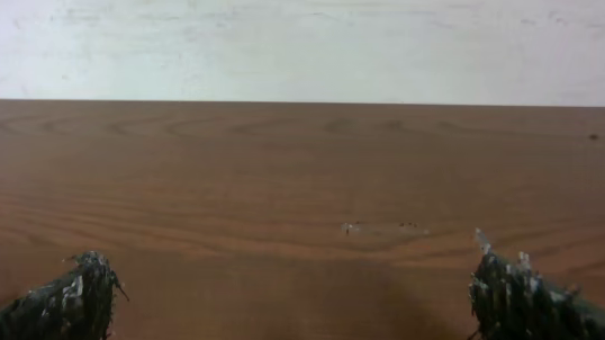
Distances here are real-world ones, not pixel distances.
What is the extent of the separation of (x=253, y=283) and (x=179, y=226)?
10.6 cm

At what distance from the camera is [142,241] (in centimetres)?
34.0

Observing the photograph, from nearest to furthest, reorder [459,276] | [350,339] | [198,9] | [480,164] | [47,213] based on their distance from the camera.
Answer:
[350,339] → [459,276] → [47,213] → [480,164] → [198,9]

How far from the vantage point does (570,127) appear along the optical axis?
538 millimetres

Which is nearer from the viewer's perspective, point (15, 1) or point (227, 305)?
point (227, 305)

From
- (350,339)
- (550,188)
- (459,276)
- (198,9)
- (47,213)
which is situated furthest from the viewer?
(198,9)

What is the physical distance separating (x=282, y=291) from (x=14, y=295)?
22.0 cm

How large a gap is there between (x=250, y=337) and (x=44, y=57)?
1.999 ft

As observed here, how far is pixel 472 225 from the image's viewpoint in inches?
14.30

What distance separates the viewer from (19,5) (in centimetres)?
55.0

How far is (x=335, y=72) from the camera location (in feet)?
1.914

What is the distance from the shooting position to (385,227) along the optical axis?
36.0 cm

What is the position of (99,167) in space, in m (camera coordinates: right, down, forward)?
(-0.257, -0.004, 0.447)

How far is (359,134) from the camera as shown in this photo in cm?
51.9

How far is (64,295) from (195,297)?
231 mm

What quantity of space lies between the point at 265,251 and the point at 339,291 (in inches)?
2.96

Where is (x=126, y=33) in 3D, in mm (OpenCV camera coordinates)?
(-285, -221, 566)

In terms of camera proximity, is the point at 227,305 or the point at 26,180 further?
the point at 26,180

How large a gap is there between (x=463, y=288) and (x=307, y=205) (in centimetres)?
16.2

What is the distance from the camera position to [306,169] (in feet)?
1.464

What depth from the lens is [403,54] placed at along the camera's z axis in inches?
22.19

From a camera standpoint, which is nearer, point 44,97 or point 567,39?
point 567,39

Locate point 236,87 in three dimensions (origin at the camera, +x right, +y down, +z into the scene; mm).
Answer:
(-111, -139, 605)
